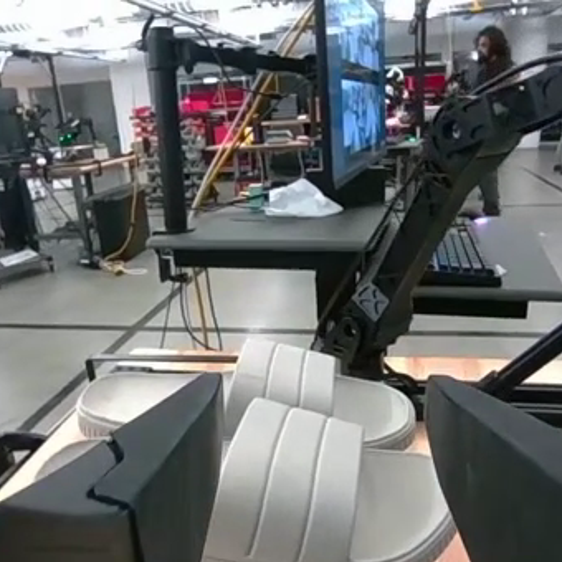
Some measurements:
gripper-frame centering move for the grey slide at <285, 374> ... 0.6cm left and 12.2cm down
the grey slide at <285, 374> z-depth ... 37.9cm
